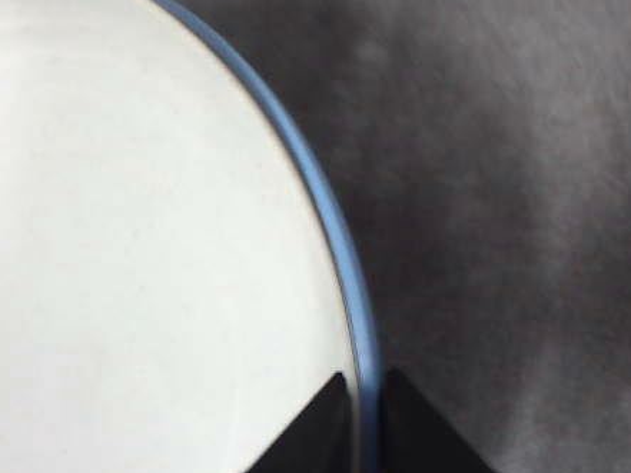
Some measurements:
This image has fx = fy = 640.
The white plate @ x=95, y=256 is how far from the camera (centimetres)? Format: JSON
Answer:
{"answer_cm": 16}
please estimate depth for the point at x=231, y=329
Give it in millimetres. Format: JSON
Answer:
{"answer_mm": 149}
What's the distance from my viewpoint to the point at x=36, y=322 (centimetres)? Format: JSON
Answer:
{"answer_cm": 17}
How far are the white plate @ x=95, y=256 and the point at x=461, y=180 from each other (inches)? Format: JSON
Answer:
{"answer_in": 4}
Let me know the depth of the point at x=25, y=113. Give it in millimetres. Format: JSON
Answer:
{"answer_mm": 171}
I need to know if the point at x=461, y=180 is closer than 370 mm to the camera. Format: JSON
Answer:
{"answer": true}
